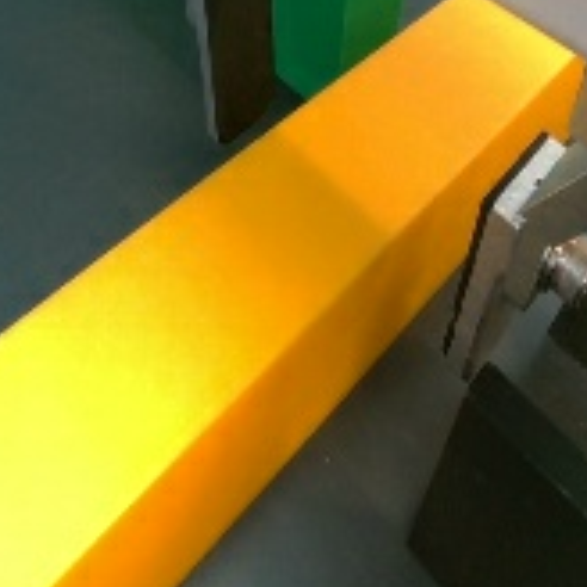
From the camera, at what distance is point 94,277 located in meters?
0.109

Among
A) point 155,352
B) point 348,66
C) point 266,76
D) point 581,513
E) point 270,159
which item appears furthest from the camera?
point 348,66

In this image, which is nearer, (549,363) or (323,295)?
(323,295)

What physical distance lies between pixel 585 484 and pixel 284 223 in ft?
0.221

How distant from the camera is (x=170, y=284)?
109mm

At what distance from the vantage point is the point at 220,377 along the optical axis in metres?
0.099

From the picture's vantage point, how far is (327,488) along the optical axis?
0.424 ft

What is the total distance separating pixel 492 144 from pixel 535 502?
75mm

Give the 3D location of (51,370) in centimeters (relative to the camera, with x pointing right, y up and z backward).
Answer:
(-4.2, -1.0, -9.9)

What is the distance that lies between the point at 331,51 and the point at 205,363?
108 mm

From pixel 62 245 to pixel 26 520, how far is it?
3.53 inches

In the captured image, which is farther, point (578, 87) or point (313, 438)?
point (578, 87)

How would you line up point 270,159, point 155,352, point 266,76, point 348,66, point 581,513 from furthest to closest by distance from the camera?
point 348,66 → point 266,76 → point 270,159 → point 155,352 → point 581,513

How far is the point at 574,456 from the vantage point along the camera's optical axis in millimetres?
81

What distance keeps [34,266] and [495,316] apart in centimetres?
12.3

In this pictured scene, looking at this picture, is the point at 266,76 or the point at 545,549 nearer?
the point at 545,549

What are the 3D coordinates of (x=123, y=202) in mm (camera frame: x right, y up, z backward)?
(-52, 21, -173)

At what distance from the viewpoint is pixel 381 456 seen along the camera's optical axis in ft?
0.440

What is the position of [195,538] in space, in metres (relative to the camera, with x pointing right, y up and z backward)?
(-0.020, -0.037, -0.112)

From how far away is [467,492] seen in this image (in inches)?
3.79

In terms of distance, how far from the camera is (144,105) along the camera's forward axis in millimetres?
196

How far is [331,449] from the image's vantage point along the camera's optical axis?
135mm

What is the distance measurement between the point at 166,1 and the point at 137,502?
7.16 inches
